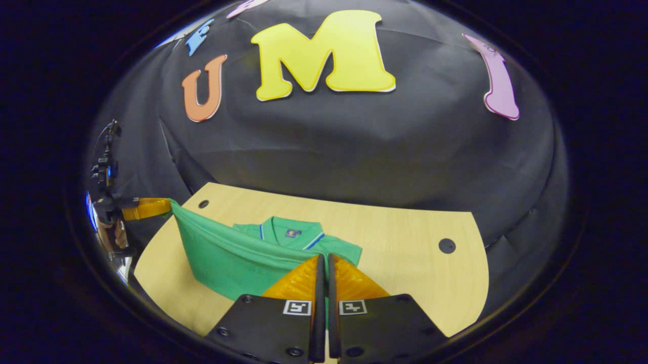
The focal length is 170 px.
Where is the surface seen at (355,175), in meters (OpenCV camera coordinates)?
(0.081, -0.033, 0.427)

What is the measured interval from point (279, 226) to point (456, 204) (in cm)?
54.8

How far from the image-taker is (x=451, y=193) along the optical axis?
36.9cm

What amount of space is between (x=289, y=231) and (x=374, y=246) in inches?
8.78

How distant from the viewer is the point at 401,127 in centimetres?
30.5

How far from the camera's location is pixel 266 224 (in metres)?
0.42

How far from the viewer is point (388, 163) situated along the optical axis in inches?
14.72

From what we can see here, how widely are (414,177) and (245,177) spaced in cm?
56.5

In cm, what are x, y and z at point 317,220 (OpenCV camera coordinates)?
(-2.0, 10.9, 45.0)

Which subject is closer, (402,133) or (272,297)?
(272,297)

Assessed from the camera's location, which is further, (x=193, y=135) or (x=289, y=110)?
(x=193, y=135)

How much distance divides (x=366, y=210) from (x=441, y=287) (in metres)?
0.33

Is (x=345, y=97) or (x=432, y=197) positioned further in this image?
(x=432, y=197)

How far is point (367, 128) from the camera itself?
333 millimetres

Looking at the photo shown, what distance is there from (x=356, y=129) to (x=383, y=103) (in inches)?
3.65

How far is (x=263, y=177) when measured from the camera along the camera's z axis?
53.4cm

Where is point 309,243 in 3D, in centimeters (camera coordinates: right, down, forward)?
(-3.7, 16.0, 37.4)

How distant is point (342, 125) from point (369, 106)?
7.8cm

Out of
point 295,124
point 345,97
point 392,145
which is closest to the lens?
point 345,97

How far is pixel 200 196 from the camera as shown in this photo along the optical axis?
0.58m

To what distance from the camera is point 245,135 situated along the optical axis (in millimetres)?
439

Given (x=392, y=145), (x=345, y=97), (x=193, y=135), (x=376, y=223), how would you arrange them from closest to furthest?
(x=345, y=97) → (x=392, y=145) → (x=376, y=223) → (x=193, y=135)

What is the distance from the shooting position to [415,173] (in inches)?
14.49
